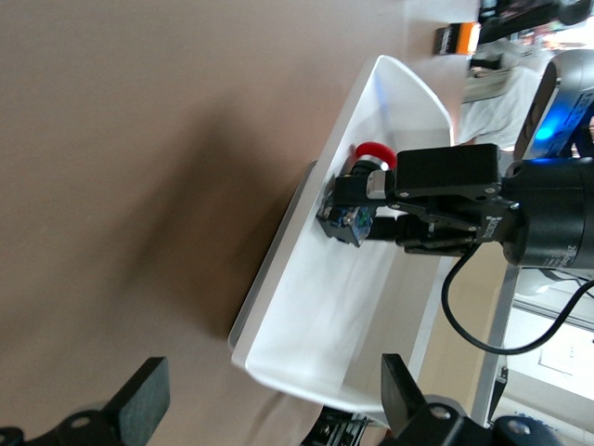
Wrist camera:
depth from camera for the point at (432, 210)
(Unit: centimeters) Roughly is fine. Use a full sentence.
The camera sees the point at (432, 210) at a depth of 24 centimetres.

What's the distance from my viewpoint to the point at (310, 54)? (Unit: centimeters) Roughly is fine. Use a full sentence.
The camera's distance to the point at (310, 54) comes out to 46 centimetres.

Can you estimate how far the point at (310, 54) is from the point at (432, 210)? (Unit: centimeters) Roughly is fine. Use a full sentence.
The estimated distance from the point at (310, 54) to the point at (432, 210) is 31 centimetres.

Distance from camera: which is greater, the point at (351, 384) or the point at (92, 116)? Use a full sentence.
Of the two, the point at (351, 384) and the point at (92, 116), the farther is the point at (351, 384).

From the camera, how far is the point at (117, 61)? (Unit: centimeters) Roughly is fine. Use a full sentence.
The point at (117, 61) lies at roughly 26 centimetres from the camera.

how far is it the point at (399, 122) to the point at (92, 116)
(Unit: centimeters) Roughly is fine. Use a full sentence.
The segment joining the point at (399, 122) and the point at (92, 116) has a length of 27 centimetres.

how far between the point at (198, 297) and the point at (351, 384)
(Unit: centimeters) Roughly is fine. Use a full sentence.
The direct distance between the point at (198, 297) and the point at (351, 384) works out to 19 centimetres.

